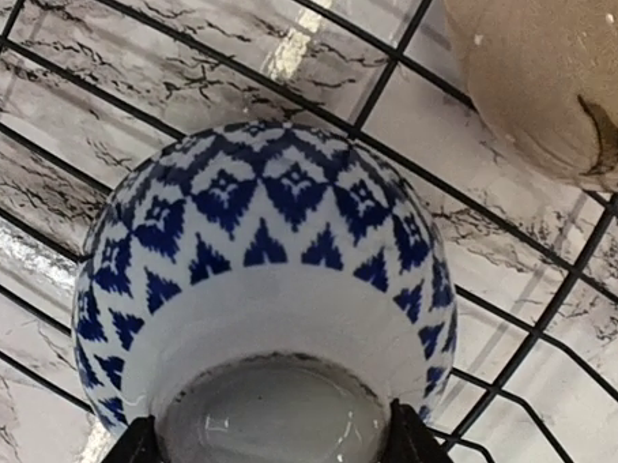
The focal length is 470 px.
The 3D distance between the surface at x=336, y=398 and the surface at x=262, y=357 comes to 1.6 cm.
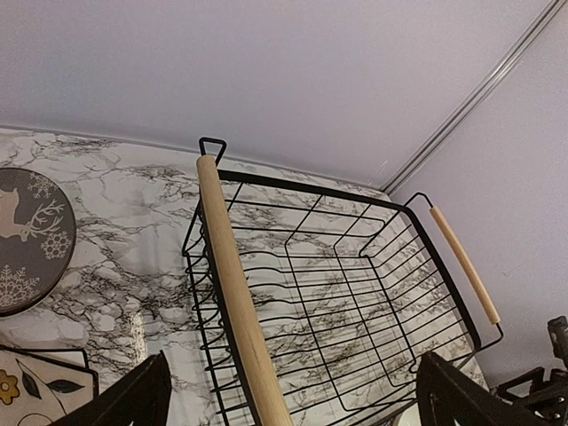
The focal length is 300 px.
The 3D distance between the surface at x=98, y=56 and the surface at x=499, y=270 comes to 101.5 cm.
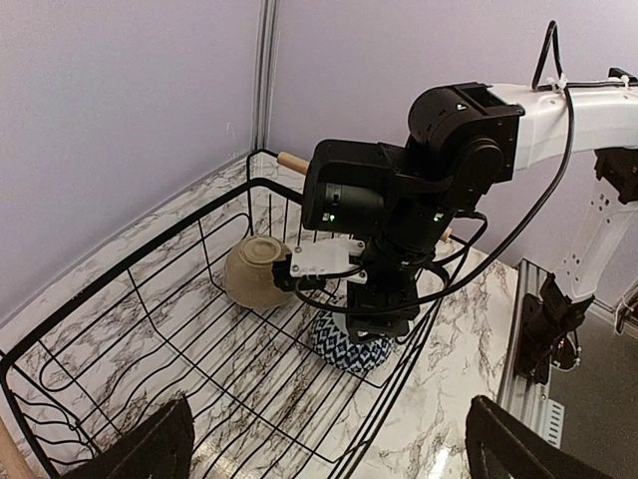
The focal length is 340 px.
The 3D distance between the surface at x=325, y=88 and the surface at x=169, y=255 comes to 48.9 cm.
